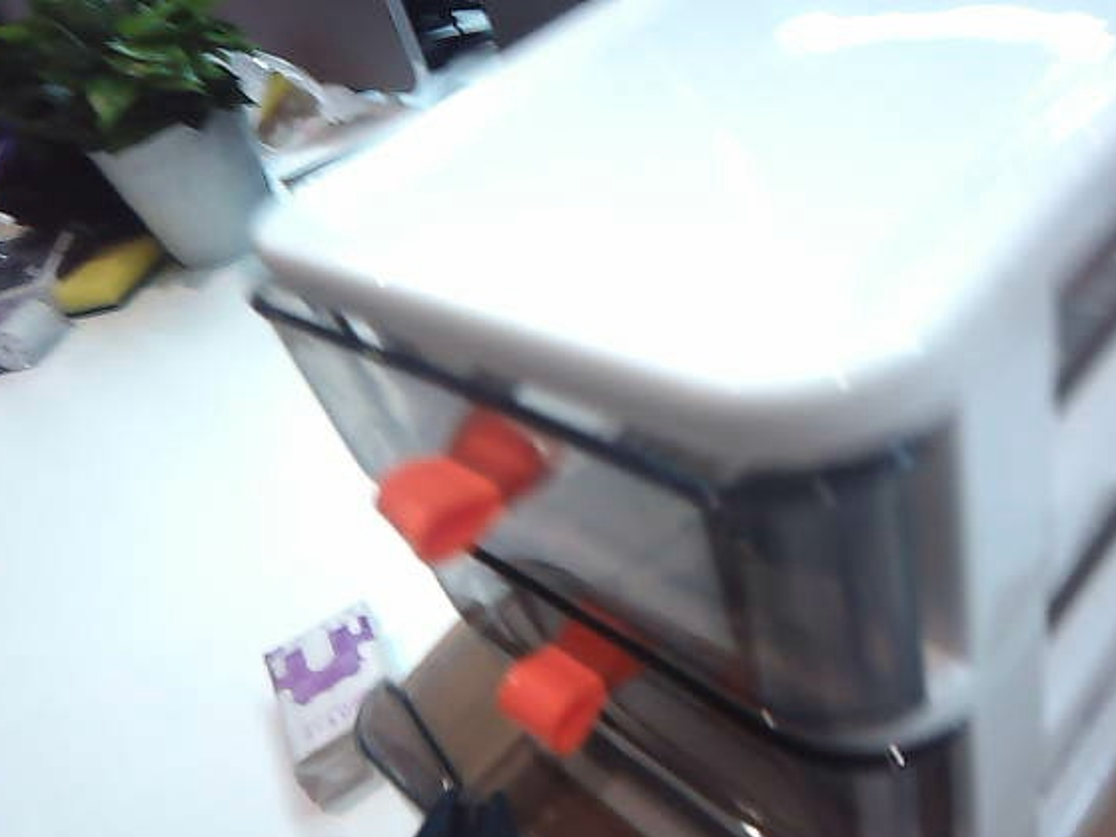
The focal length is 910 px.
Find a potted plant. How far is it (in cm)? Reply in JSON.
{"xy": [188, 180], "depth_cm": 85.5}
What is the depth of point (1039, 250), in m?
0.100
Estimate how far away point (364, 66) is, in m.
1.194
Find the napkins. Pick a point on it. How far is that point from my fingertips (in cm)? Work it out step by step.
Where the fingertips would meet: at (475, 830), depth: about 9.6 cm
Napkins: at (324, 692), depth: about 37.9 cm
Ahead = object depth - fingertip depth = 37.9 - 9.6 = 28.3 cm
Right of the fingertips: about -8.9 cm
Down from the fingertips: about 5.3 cm
Total distance = sqrt(ahead^2 + right^2 + down^2) = sqrt(28.3^2 + (-8.9)^2 + 5.3^2) = 30.1 cm
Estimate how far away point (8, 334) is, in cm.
85.8
